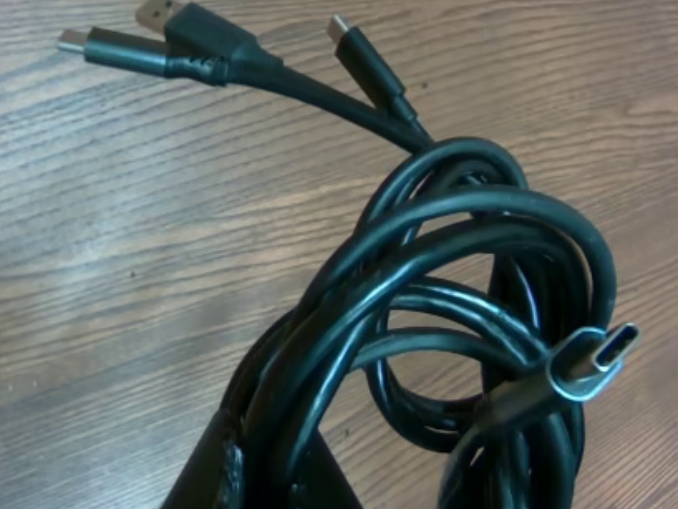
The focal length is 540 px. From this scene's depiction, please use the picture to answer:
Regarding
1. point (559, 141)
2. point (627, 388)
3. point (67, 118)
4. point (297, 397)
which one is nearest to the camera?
point (297, 397)

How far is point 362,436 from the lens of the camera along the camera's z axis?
0.405 m

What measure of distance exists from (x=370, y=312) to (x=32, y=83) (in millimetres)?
292

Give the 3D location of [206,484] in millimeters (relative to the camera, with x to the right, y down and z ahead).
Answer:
(-17, 29, 66)

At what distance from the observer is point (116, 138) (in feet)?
1.052

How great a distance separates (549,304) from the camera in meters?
0.127

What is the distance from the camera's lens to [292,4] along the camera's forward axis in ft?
1.269

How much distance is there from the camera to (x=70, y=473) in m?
0.301

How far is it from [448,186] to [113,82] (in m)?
0.274

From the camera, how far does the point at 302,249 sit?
15.12 inches

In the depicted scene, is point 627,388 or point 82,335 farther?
point 627,388

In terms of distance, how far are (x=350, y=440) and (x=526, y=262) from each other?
1.003 feet

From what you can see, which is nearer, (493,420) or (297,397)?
(297,397)

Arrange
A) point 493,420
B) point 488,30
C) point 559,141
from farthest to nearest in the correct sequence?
point 559,141 > point 488,30 > point 493,420

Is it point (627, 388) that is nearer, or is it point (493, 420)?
point (493, 420)

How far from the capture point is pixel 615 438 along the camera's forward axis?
1.798 feet

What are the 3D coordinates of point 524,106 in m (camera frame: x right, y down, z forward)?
(0.164, -0.132, 0.503)

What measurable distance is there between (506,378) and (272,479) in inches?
2.30

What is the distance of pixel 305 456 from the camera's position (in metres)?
0.077

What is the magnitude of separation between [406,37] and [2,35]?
0.294 meters

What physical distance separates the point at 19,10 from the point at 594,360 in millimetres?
342

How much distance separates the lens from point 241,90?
14.36 inches

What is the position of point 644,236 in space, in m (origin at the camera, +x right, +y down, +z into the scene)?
(0.304, -0.019, 0.581)
